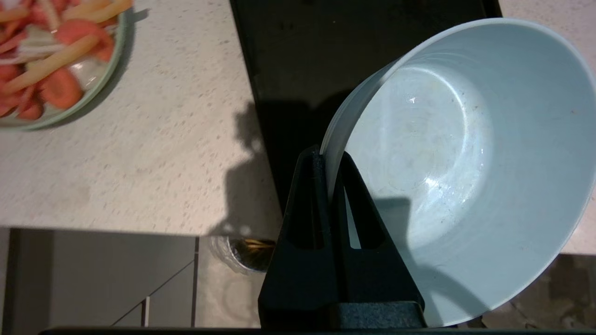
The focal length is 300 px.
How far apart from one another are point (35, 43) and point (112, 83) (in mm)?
62

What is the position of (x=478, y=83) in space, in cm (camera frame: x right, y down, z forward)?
(8.2, -4.1, 13.6)

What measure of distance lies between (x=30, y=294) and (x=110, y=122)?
0.851ft

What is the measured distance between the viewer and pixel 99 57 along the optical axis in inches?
10.86

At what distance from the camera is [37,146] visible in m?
0.29

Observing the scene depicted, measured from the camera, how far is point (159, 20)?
0.30 metres

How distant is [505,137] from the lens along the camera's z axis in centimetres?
14.3

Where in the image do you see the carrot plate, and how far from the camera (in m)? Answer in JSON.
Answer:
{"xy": [56, 61], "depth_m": 0.262}

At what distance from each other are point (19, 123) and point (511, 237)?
1.232 feet

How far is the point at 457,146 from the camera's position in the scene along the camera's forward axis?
0.496ft

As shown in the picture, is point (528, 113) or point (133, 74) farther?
point (133, 74)

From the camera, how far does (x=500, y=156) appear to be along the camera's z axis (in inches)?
5.75

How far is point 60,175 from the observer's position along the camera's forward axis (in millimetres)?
291

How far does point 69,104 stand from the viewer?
27.2cm

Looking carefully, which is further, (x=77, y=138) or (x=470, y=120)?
(x=77, y=138)

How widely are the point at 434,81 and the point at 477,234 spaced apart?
0.08m

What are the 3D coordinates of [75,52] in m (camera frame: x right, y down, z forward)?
(-0.195, -0.107, 0.264)

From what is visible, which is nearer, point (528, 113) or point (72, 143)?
point (528, 113)
